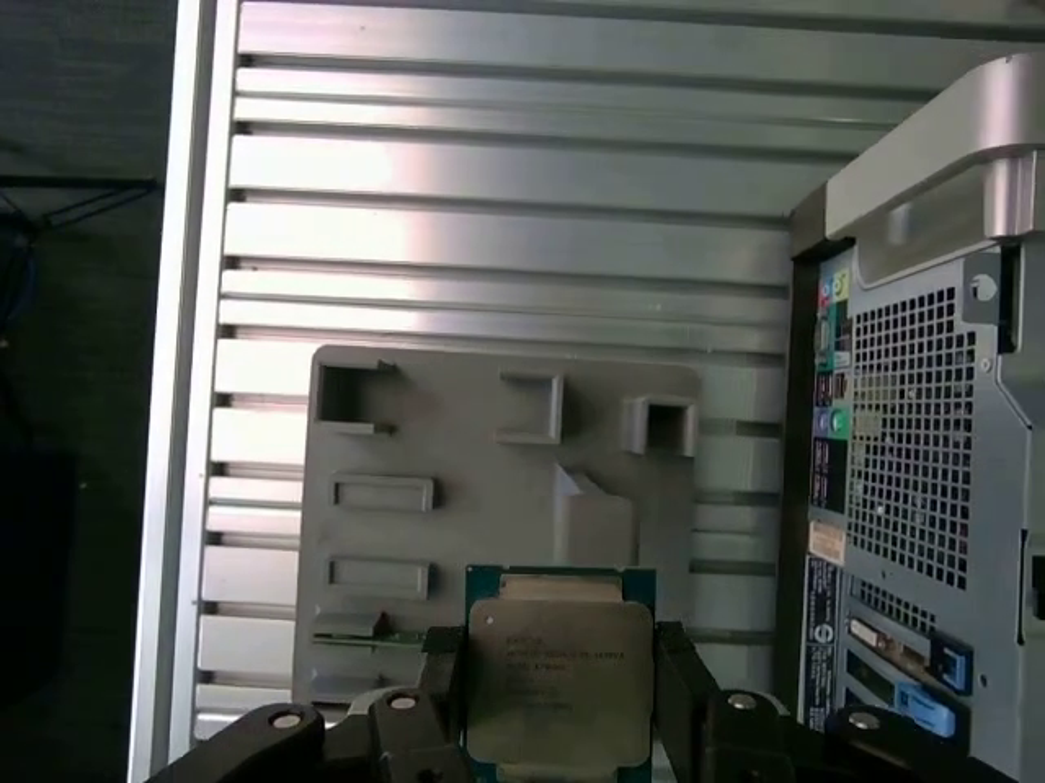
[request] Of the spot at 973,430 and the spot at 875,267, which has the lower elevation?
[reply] the spot at 875,267
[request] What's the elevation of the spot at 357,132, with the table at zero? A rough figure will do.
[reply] 0cm
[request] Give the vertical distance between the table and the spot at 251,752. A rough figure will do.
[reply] 28cm
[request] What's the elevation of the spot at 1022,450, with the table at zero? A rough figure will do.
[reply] 17cm
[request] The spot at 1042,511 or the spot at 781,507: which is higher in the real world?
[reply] the spot at 1042,511
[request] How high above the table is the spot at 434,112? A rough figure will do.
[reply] 0cm
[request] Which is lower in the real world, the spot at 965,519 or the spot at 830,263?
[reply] the spot at 830,263
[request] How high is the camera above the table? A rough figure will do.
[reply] 37cm
